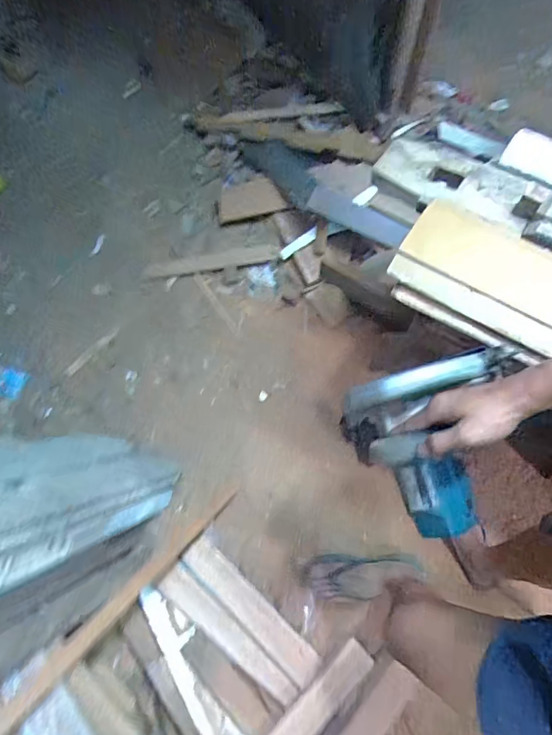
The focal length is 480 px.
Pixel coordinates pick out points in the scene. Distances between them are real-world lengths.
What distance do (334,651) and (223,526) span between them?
0.394 metres

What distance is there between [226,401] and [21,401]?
0.588 meters

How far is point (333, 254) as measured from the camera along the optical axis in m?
1.370

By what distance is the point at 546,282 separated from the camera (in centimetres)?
74.8

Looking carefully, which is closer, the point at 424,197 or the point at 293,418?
the point at 424,197

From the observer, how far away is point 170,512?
1239 mm

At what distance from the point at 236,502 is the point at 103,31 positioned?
1.379 metres

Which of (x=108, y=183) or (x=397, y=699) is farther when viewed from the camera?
(x=108, y=183)

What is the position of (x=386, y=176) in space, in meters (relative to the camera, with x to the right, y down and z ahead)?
(0.202, -0.348, 0.868)

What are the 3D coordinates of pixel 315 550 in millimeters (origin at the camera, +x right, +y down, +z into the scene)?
(103, 480, 1255)

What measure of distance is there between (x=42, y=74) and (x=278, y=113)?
0.725m

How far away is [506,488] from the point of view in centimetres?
123.2

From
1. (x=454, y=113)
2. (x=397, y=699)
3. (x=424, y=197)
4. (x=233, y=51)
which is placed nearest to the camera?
(x=424, y=197)

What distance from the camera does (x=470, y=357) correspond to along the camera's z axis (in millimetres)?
595

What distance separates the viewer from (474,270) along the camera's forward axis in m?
0.760

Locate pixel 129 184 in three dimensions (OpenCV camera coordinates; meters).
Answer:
(-0.453, -0.566, 1.479)

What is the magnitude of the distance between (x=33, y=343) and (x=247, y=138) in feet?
2.946

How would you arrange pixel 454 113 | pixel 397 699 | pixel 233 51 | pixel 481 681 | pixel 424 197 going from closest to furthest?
pixel 481 681 → pixel 424 197 → pixel 397 699 → pixel 233 51 → pixel 454 113

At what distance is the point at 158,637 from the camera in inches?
44.54

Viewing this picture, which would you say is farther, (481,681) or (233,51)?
(233,51)

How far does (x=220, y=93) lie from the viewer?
155.6cm

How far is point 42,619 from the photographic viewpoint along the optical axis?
0.864 meters

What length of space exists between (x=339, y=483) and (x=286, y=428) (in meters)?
0.208
